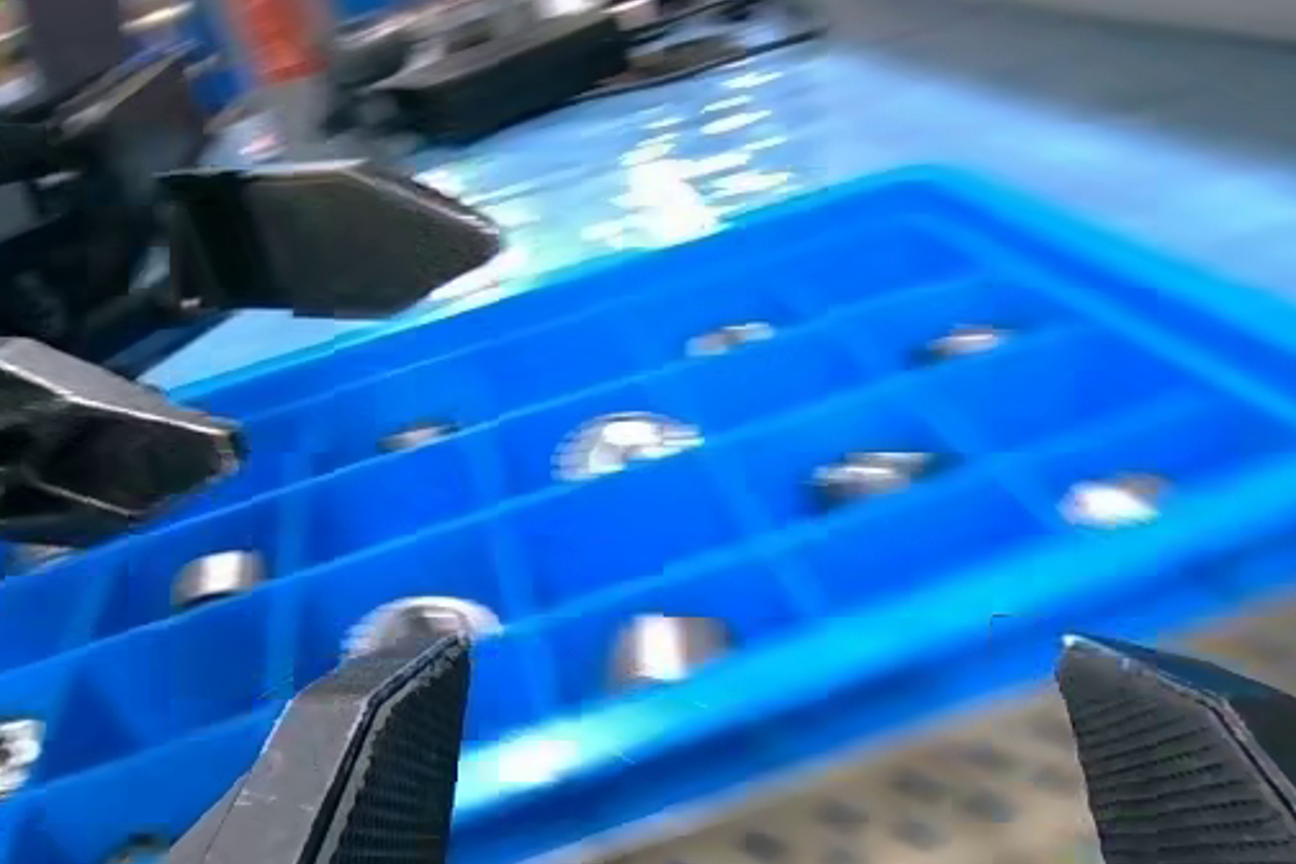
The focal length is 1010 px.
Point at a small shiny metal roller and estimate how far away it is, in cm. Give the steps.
Position in the image: (227, 574)
Endpoints: (173, 590), (264, 561)
Size in the image = sqrt((264 - 173)**2 + (590 - 561)**2) = 96 px
Actual size ~ 2.2 cm
Distance from the camera = focal length * actual size / size in the image = 1010 * 2.2 / 96 = 23.1 cm
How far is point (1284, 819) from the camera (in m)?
0.069
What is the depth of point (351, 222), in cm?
17.5
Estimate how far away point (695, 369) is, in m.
0.289
